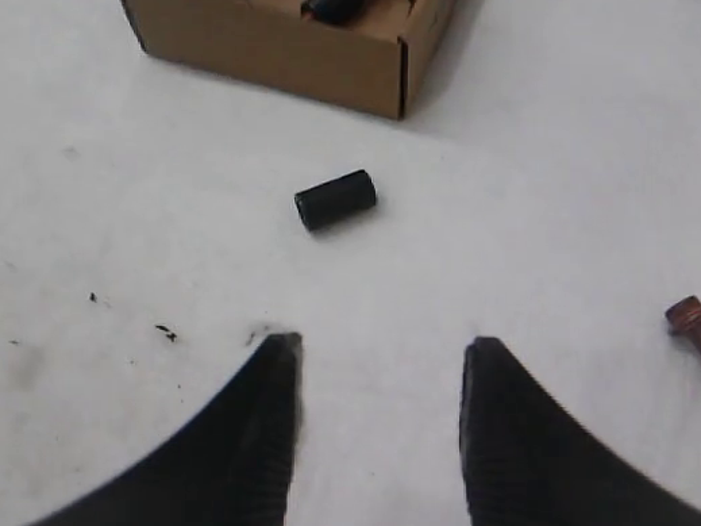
A straight line from pixel 292,245 to the cardboard box at 269,52 would be 3.9 inches long.
Pixel 160,149 has a depth from the camera of 12.7 inches.
The cardboard box at 269,52 sits 12.5 inches from the camera.
The 3D distance between pixel 684,242 and pixel 443,317 comes to 4.4 inches.
